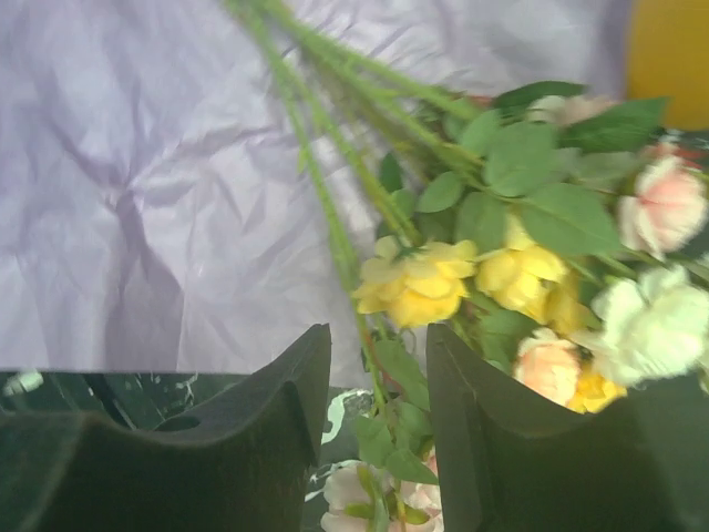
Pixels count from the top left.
* **L/R of the lilac paper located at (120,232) w.r.t. gripper:** Left.
* **the lilac paper depth (from camera):** 286 millimetres.
